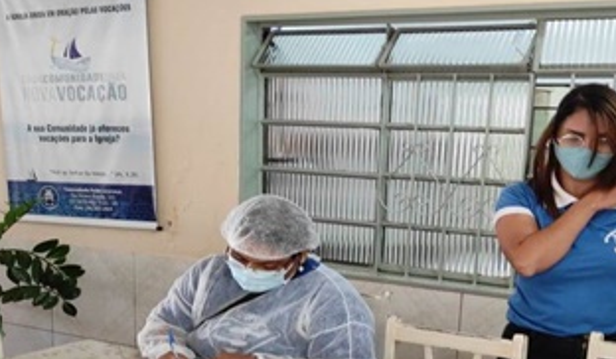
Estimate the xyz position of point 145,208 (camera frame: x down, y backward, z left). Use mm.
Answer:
(140, -3324, 781)

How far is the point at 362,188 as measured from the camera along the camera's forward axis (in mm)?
2937

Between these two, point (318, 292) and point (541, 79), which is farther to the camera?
point (541, 79)

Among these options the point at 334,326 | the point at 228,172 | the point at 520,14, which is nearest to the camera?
the point at 334,326

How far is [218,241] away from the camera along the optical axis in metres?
3.16

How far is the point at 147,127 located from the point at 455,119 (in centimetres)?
143

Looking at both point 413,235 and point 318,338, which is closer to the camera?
point 318,338

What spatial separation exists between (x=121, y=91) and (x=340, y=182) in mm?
1155

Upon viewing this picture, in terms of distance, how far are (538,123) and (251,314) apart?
4.45ft

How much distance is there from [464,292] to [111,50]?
197 cm

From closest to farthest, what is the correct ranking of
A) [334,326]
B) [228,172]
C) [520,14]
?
[334,326]
[520,14]
[228,172]

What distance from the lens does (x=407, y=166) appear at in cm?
283

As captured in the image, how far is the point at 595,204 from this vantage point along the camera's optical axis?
1744 mm

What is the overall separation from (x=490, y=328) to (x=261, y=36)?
5.13 ft

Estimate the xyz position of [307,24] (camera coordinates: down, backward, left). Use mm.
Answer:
(-646, -2991, 4)

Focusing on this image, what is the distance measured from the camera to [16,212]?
317 centimetres

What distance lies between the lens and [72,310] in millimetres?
3274

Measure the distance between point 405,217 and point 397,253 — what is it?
0.52 ft

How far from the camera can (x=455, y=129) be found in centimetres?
274

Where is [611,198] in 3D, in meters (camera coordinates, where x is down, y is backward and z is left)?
(0.05, -1.75, -0.76)

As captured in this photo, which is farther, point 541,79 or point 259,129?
point 259,129

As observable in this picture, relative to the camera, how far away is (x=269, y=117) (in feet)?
10.2

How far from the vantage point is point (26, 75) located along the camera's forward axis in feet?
11.8
